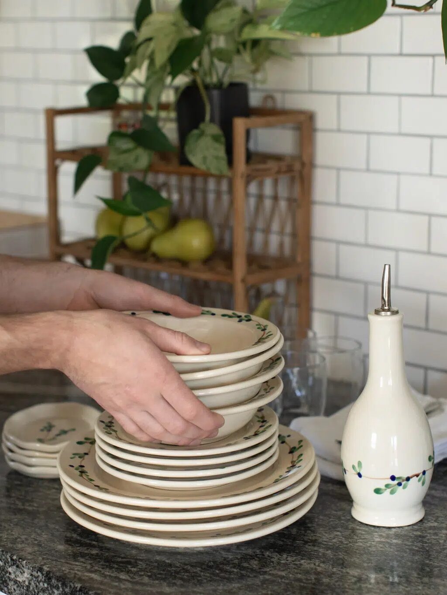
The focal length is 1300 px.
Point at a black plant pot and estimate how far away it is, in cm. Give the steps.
Pixel: (219, 113)
Endpoints: (178, 129), (248, 96)
Span in the image = √((248 - 178)² + (129 - 96)²) = 77 px
Real span ≈ 12.1 cm
Distance = focal length · real span / span in the image = 1300 · 12.1 / 77 = 204.3 cm
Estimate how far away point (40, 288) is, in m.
1.621
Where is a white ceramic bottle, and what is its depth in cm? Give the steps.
Pixel: (386, 432)
Endpoints: (386, 266), (388, 525)
Span in the image = √((388 - 386)² + (525 - 266)²) = 259 px
Real span ≈ 27.5 cm
Distance = focal length · real span / span in the image = 1300 · 27.5 / 259 = 138.0 cm
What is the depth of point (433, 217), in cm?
192.5
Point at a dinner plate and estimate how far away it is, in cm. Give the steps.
Pixel: (189, 536)
Endpoints: (71, 518), (313, 504)
Span in the image = √((313 - 71)² + (518 - 504)²) = 242 px
Real span ≈ 25.0 cm
Distance = focal length · real span / span in the image = 1300 · 25.0 / 242 = 134.3 cm
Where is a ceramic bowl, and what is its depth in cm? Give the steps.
Pixel: (219, 336)
Endpoints: (125, 312), (277, 340)
Span in the image = √((277 - 125)² + (340 - 312)²) = 155 px
Real span ≈ 17.5 cm
Distance = focal length · real span / span in the image = 1300 · 17.5 / 155 = 146.8 cm
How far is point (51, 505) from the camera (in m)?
1.477
